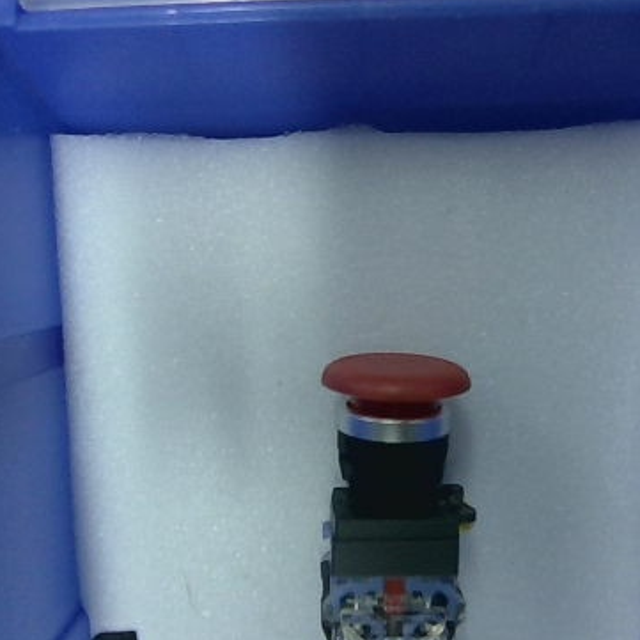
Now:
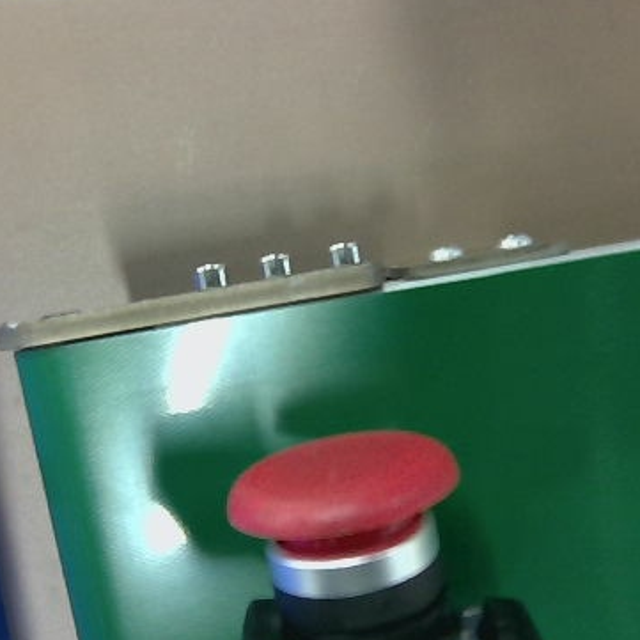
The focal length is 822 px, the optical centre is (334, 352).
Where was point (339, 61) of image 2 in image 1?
out of view
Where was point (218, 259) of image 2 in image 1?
out of view
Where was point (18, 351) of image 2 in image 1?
out of view
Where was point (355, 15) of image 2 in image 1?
out of view
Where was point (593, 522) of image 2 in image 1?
out of view
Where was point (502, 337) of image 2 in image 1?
out of view
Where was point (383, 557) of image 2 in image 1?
moved
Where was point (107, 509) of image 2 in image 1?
out of view
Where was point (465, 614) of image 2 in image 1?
on the gripper
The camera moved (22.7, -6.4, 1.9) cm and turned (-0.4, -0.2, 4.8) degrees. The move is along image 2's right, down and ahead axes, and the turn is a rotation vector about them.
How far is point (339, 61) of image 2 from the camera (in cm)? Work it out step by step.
In image 1: out of view, so can't triangulate
Depth ≈ 23.0 cm
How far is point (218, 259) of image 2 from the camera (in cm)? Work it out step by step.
In image 1: out of view, so can't triangulate
Depth ≈ 23.6 cm
